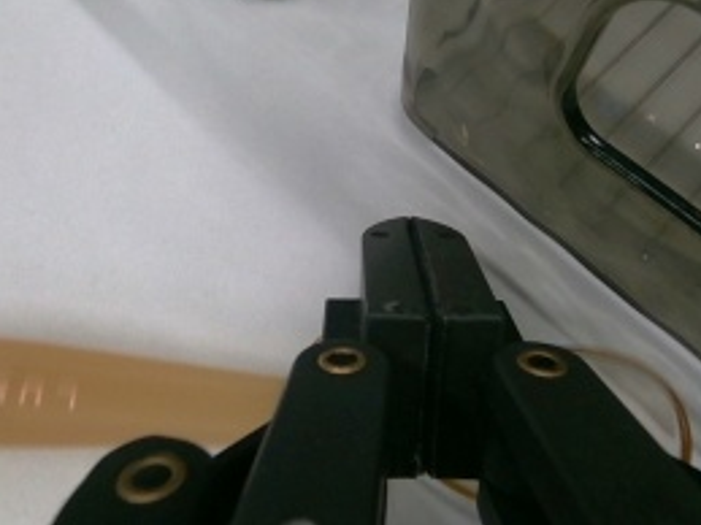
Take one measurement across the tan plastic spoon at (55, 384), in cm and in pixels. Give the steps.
Physical size ≈ 1.9 cm
Edges: (55, 341), (57, 446)
Size in pixels = √((57 − 55)² + (446 − 341)²) = 105 px
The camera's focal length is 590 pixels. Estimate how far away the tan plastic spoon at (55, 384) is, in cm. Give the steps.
Distance = focal length × physical size / size in pixels = 590 × 1.9 / 105 = 10.7 cm
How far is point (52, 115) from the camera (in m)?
0.13
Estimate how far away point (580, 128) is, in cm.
9.0
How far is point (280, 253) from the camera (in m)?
0.12
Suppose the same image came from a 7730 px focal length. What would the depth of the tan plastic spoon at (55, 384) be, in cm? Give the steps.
Distance = focal length × physical size / size in pixels = 7730 × 1.9 / 105 = 139.9 cm
